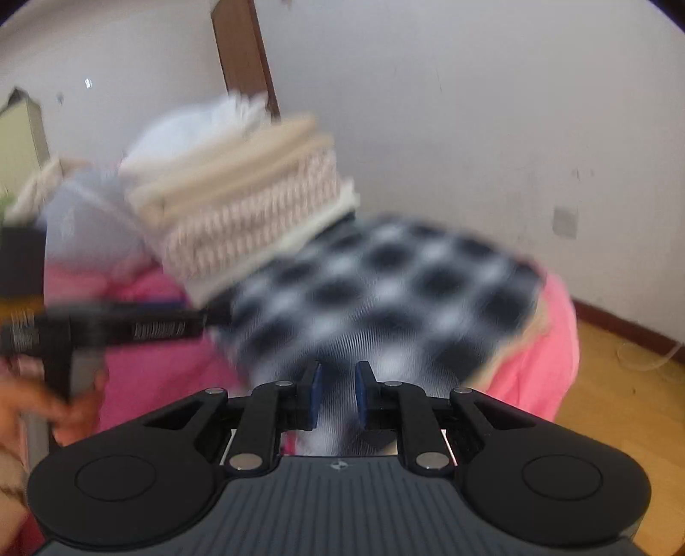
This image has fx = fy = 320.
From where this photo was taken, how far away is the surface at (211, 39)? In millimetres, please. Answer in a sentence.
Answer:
The surface at (211, 39) lies at roughly 1953 mm from the camera.
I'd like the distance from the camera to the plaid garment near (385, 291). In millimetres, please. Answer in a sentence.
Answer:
The z-distance from the camera to the plaid garment near (385, 291) is 221 mm.
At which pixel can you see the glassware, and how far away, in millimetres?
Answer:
No glassware in view, so I can't say.
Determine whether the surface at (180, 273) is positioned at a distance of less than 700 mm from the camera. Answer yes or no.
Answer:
yes
